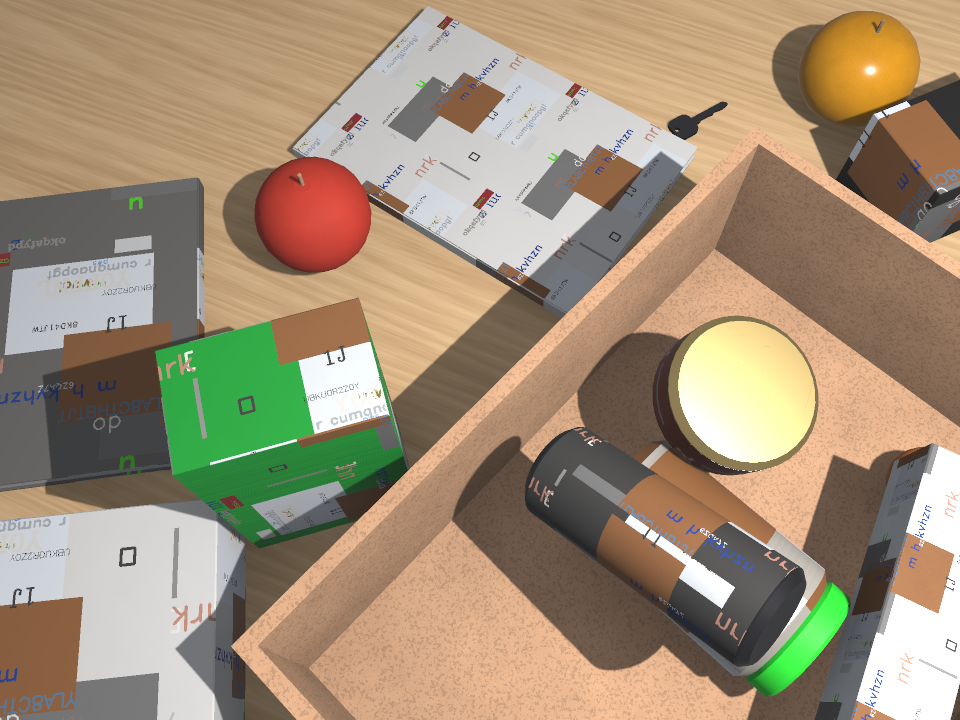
What's the extra depth of the key seen at 691,124 beyond the can seen at 735,396? Give it in cm.

approximately 19.3 cm

What's the extra depth of the book seen at 94,327 beyond the box seen at 283,423? Give it in cm.

approximately 18.6 cm

What's the extra depth of the spot at pixel 473,663 beyond the spot at pixel 175,410? Give it in cm.

approximately 9.9 cm

What's the extra depth of the spot at pixel 891,444 beyond the spot at pixel 549,354? Give it in cm.

approximately 9.5 cm

Tell me if the spot at pixel 531,220 is nearer to the camera than 30 cm. (yes/no)

no

please estimate depth for the spot at pixel 833,268
Give it in cm.

approximately 54.4 cm

How far away does the spot at pixel 273,618 sit from the point where this was shot? Give it in cm.

approximately 41.2 cm

